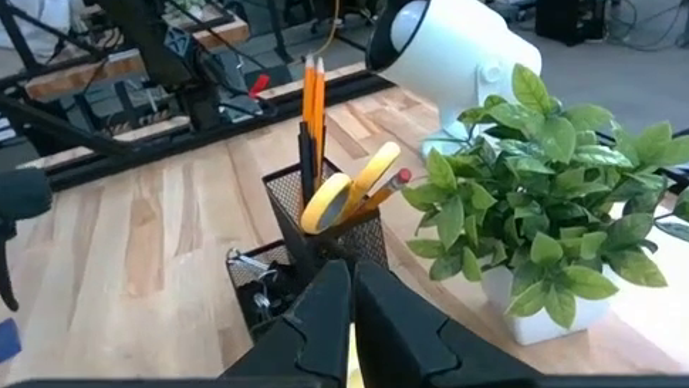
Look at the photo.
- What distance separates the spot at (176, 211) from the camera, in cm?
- 55.3 cm
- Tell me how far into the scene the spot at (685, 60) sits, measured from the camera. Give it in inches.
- 109.3 in
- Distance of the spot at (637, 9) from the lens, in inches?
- 136.8 in
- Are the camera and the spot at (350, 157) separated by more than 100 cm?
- no
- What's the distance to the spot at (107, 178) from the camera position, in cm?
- 67.7 cm
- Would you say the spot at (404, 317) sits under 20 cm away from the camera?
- yes
